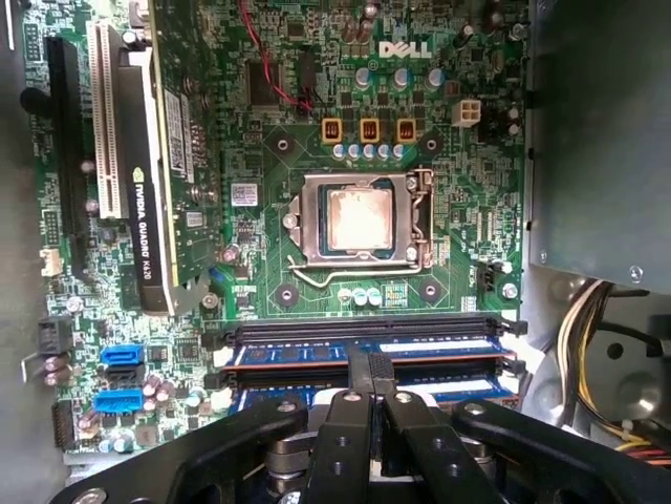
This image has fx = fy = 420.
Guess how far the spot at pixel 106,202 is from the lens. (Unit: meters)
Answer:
About 0.190 m
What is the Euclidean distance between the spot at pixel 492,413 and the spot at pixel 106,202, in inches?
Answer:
About 7.1 in
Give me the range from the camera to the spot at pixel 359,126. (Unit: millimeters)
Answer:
About 206 mm
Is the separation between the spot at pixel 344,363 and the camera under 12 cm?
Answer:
No
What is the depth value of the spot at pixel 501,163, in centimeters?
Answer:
About 21.4 cm
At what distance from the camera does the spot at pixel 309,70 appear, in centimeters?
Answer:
About 20.0 cm
